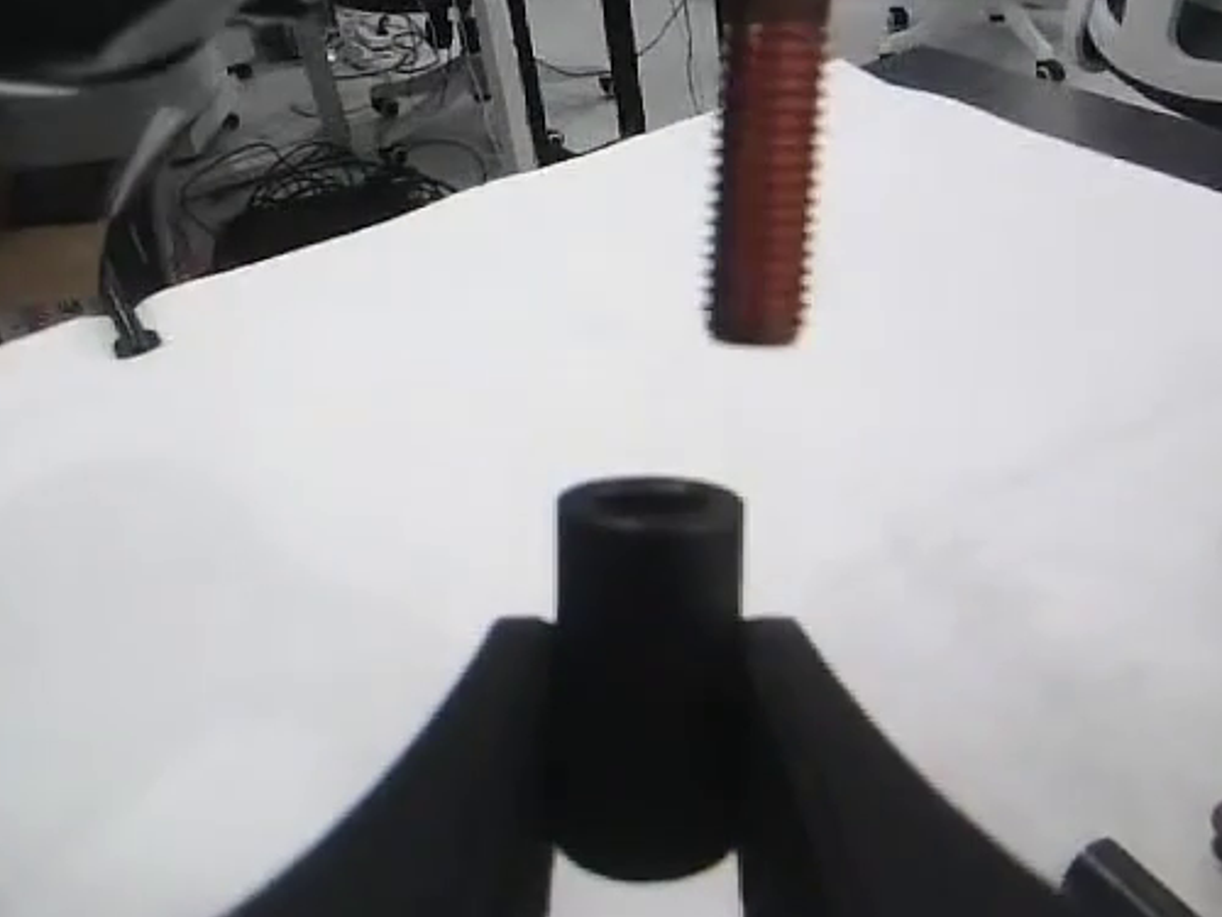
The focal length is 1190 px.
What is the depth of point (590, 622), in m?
0.107
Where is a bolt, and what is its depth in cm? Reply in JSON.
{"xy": [761, 162], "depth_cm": 11.2}
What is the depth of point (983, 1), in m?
3.006
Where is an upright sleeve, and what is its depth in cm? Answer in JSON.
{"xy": [646, 561], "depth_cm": 10.5}
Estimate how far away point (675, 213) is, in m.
0.657
